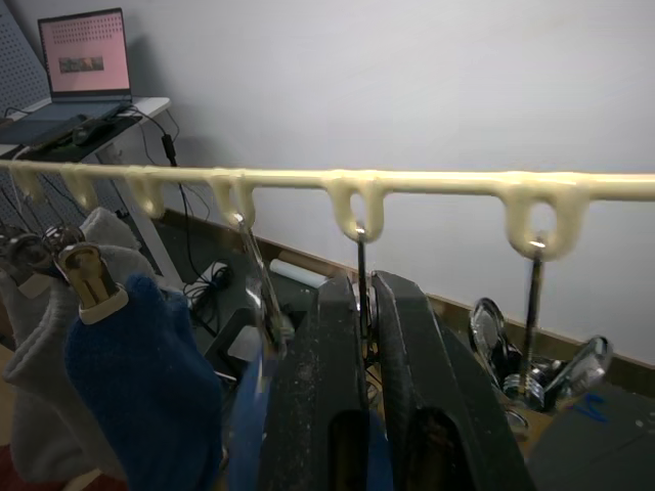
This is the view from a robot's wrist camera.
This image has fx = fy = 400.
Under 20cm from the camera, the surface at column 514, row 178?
Yes
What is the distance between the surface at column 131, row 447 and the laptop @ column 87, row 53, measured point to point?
About 125.5cm
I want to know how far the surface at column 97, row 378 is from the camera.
About 18.2cm
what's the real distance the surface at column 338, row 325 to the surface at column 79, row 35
About 138.1cm
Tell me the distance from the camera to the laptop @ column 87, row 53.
About 111.2cm
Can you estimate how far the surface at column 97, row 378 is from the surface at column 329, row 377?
About 16.4cm
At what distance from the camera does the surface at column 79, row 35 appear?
About 110.5cm
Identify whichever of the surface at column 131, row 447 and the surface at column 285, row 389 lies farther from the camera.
The surface at column 131, row 447
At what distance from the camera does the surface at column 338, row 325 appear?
About 7.4cm
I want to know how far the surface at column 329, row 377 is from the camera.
About 6.3cm
